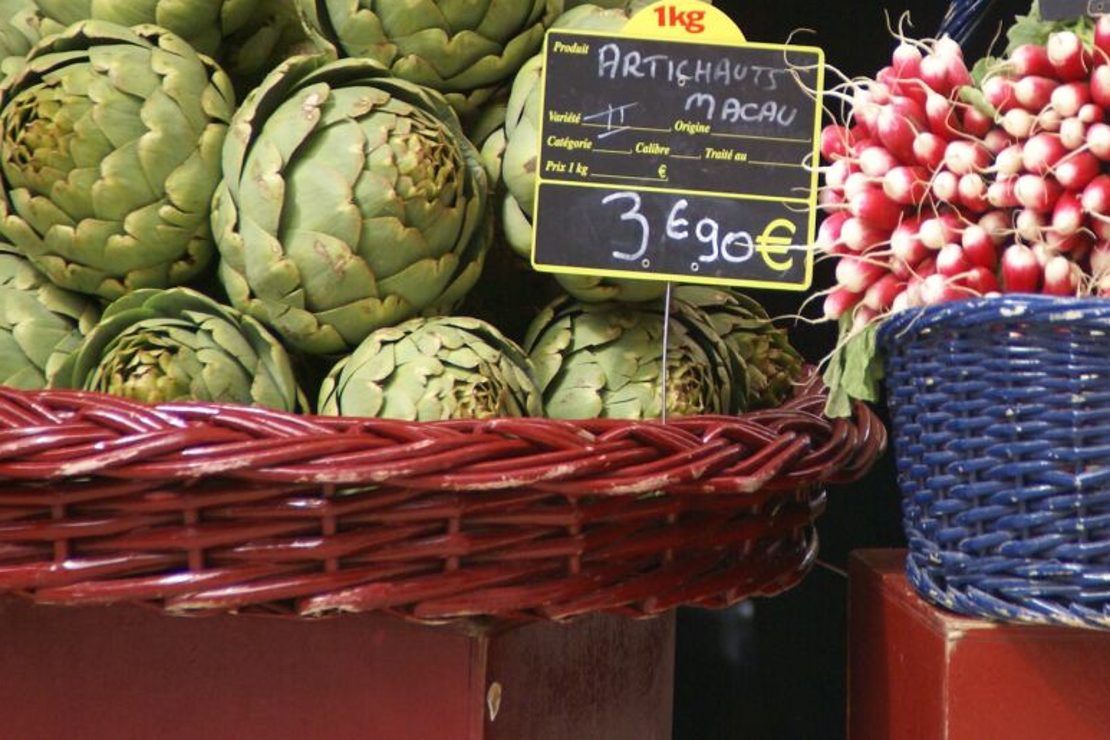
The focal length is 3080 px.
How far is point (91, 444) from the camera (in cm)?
133.4
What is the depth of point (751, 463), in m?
1.408
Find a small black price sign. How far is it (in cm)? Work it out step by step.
Position in the image: (677, 153)
Edges: (543, 131), (814, 173)
Apparent size = √((814 − 543)² + (173 − 131)²) = 274 px
True size ≈ 12.9 cm
Depth = focal length × true size ÷ apparent size = 3080 × 12.9 ÷ 274 = 145.0 cm
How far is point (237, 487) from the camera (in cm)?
134.1
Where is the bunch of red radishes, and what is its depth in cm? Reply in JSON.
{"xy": [1071, 191], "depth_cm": 140.3}
